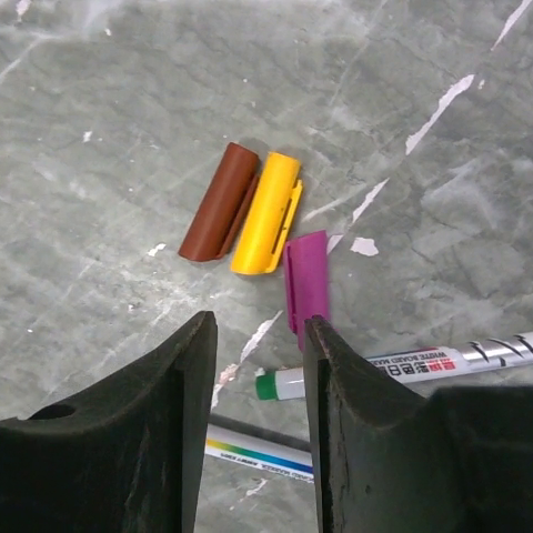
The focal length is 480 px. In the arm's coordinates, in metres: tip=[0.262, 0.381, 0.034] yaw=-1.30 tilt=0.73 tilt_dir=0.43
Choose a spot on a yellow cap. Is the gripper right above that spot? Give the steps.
Yellow cap: at (278, 193)
Going straight down, the gripper lands at: (272, 306)
Error right in the image ≈ 0.004 m
Error up in the image ≈ 0.040 m
Image right, in the arm's axes = (cos(yaw), sin(yaw)) = (cos(-1.30), sin(-1.30)) = (0.267, -0.964)
Image up, in the arm's axes = (-sin(yaw), cos(yaw)) = (0.964, 0.267)
Move = error right × image right + error up × image up = 0.004 × (0.267, -0.964) + 0.040 × (0.964, 0.267) = (0.040, 0.007) m
New position = tip + move = (0.262, 0.381) + (0.040, 0.007) = (0.302, 0.388) m
Length of the move = √(0.040² + 0.007²) = 0.041 m
Lined up (within 0.02 m)? 0.041 ≥ 0.02, so no
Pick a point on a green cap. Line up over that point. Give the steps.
Green cap: at (264, 382)
Going straight down, the gripper lands at: (272, 306)
Error right in the image ≈ -0.002 m
Error up in the image ≈ -0.025 m
Image right, in the arm's axes = (cos(yaw), sin(yaw)) = (cos(-1.30), sin(-1.30)) = (0.267, -0.964)
Image up, in the arm's axes = (-sin(yaw), cos(yaw)) = (0.964, 0.267)
Move = error right × image right + error up × image up = -0.002 × (0.267, -0.964) + (-0.025) × (0.964, 0.267) = (-0.025, -0.005) m
New position = tip + move = (0.262, 0.381) + (-0.025, -0.005) = (0.237, 0.376) m
Length of the move = √((-0.025)² + (-0.005)²) = 0.025 m
Already lined up (within 0.02 m)? 0.025 ≥ 0.02, so no
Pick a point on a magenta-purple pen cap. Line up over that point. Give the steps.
Magenta-purple pen cap: at (303, 250)
Going straight down, the gripper lands at: (272, 306)
Error right in the image ≈ 0.012 m
Error up in the image ≈ 0.022 m
Image right, in the arm's axes = (cos(yaw), sin(yaw)) = (cos(-1.30), sin(-1.30)) = (0.267, -0.964)
Image up, in the arm's axes = (-sin(yaw), cos(yaw)) = (0.964, 0.267)
Move = error right × image right + error up × image up = 0.012 × (0.267, -0.964) + 0.022 × (0.964, 0.267) = (0.024, -0.006) m
New position = tip + move = (0.262, 0.381) + (0.024, -0.006) = (0.286, 0.375) m
Length of the move = √(0.024² + (-0.006)²) = 0.025 m
Already lined up (within 0.02 m)? 0.025 ≥ 0.02, so no
